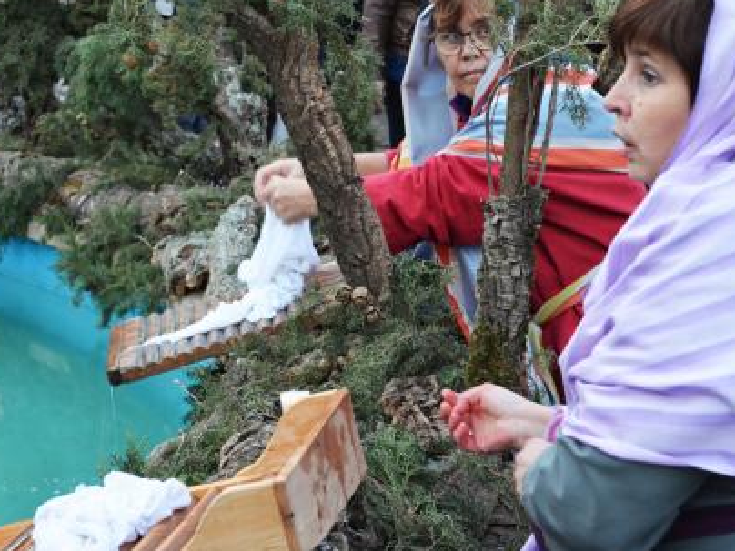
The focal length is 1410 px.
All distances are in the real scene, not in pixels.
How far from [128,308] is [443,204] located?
3.19 m

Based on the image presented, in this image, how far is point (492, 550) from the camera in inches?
134

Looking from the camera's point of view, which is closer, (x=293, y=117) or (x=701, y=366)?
(x=701, y=366)

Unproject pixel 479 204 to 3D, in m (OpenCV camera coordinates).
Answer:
(0.31, -0.20, 3.89)

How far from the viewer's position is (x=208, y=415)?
441 cm

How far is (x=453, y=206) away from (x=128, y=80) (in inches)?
160

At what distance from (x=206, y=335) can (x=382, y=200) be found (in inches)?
32.0

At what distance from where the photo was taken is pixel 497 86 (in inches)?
133

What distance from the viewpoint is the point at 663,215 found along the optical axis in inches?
80.0

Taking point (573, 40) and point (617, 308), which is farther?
point (573, 40)

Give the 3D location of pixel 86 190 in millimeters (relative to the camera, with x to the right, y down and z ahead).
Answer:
(-1595, -485, 7961)

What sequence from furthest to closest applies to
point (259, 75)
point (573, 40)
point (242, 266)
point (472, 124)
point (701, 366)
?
point (259, 75)
point (242, 266)
point (472, 124)
point (573, 40)
point (701, 366)

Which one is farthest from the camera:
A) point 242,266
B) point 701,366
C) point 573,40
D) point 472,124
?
point 242,266

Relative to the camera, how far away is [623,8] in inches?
85.3

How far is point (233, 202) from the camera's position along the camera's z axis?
274 inches

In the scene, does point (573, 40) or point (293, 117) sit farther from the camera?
point (293, 117)

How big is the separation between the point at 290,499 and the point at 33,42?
6.46m

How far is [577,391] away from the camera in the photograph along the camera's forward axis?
6.99 feet

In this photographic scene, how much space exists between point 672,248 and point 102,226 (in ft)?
18.8

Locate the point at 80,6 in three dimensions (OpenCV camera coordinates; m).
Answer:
(-1.76, -1.65, 8.61)

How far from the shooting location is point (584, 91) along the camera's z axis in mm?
3738

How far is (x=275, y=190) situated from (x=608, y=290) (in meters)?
2.29

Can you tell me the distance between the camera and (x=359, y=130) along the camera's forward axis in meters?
7.22
